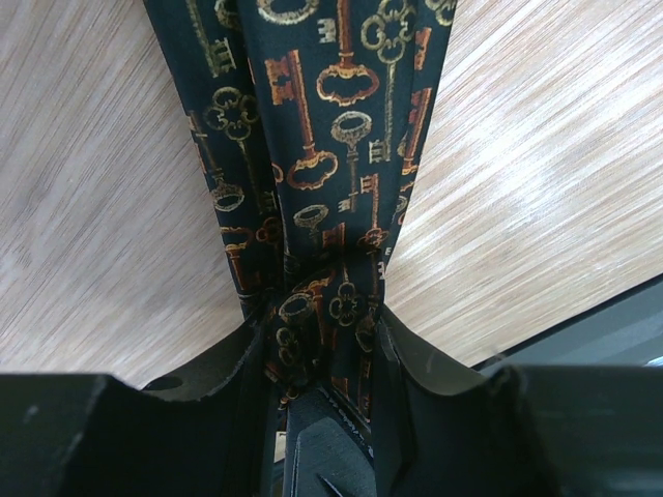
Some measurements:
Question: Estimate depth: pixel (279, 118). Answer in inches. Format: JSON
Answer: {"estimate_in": 3.3}

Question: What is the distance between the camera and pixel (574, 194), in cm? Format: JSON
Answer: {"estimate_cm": 13.6}

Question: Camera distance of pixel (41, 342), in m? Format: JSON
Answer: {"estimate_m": 0.145}

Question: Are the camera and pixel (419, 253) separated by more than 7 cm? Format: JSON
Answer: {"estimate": true}

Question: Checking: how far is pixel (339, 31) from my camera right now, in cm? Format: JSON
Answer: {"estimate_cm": 7.3}

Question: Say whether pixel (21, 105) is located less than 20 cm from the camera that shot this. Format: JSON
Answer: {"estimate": true}

